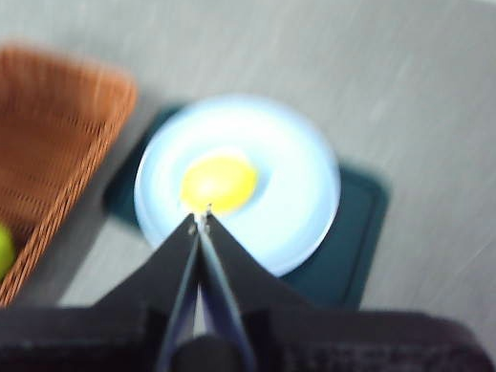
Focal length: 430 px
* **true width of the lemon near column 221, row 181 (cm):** 7.0
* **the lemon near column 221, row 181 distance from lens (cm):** 39.6
